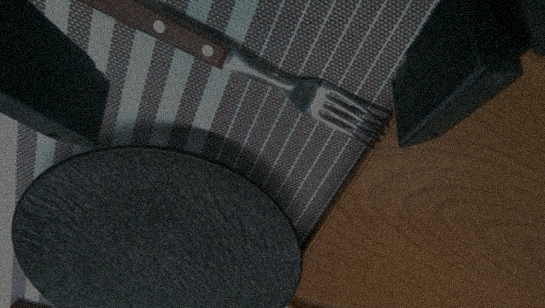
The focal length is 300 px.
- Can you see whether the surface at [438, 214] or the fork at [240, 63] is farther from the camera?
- the surface at [438, 214]
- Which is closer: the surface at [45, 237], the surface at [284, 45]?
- the surface at [284, 45]
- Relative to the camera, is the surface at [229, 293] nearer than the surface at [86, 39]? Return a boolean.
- false
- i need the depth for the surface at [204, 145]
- 203 mm
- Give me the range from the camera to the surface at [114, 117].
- 193 mm
